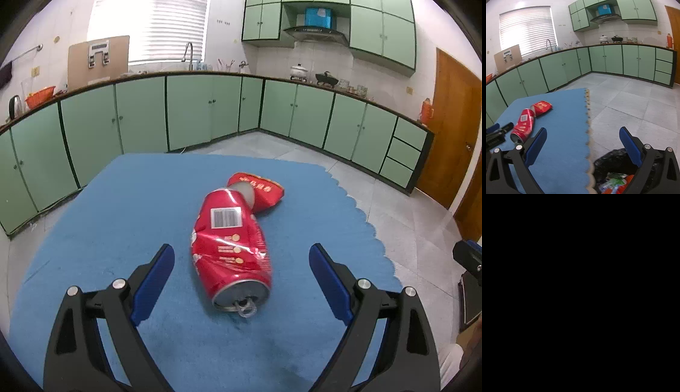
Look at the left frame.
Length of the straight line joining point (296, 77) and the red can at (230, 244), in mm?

Around 2436 millimetres.

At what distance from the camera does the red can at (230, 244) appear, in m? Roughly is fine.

Around 0.18 metres.

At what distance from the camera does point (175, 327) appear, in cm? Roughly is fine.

Around 13 centimetres.

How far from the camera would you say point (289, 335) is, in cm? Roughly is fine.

Around 13 centimetres.

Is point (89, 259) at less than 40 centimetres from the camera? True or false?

True.

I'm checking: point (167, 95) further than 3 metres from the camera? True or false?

False.

